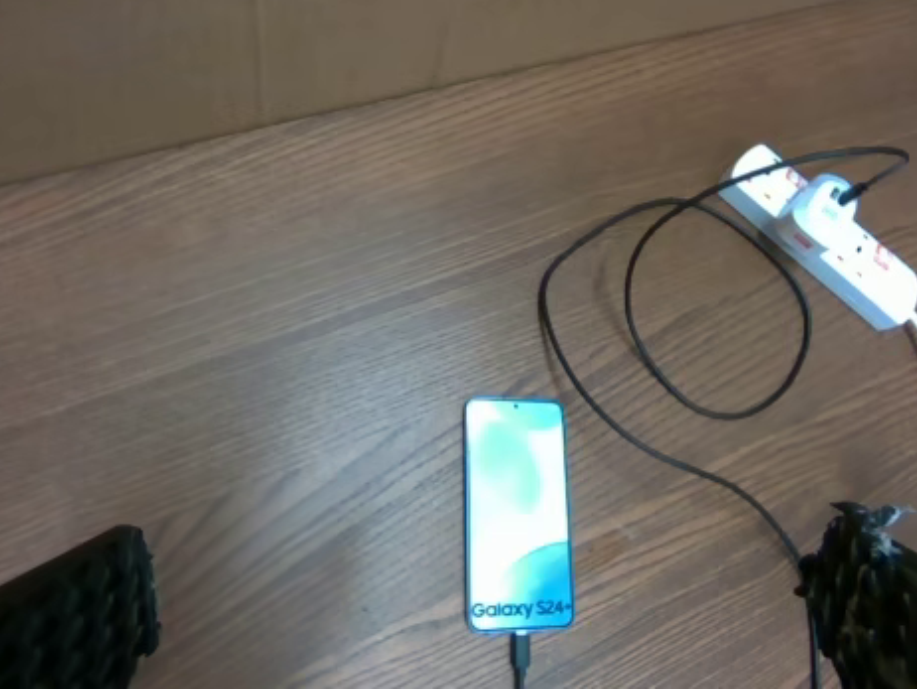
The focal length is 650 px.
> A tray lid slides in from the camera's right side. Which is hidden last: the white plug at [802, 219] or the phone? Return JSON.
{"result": "the phone"}
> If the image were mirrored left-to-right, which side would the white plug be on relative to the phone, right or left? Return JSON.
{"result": "left"}
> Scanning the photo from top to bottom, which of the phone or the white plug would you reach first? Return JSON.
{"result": "the white plug"}
